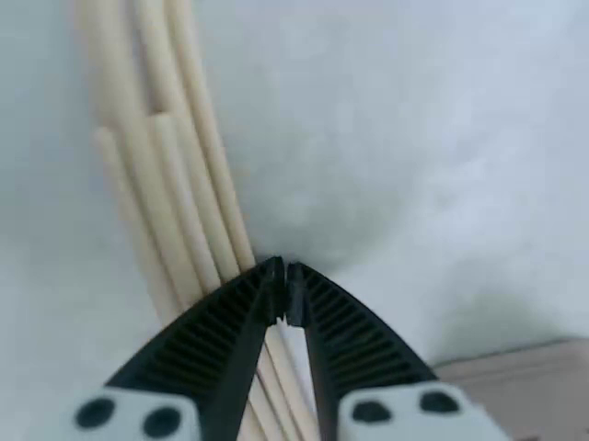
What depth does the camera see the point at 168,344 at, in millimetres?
I'd say 93 mm.

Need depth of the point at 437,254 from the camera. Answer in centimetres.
The point at 437,254 sits about 13.0 cm away.

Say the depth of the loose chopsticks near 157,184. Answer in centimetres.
11.0 cm or so.

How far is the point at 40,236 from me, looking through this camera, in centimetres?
I'd say 12.6 cm.

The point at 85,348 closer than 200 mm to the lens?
yes

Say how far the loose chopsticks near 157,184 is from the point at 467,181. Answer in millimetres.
About 87 mm apart.

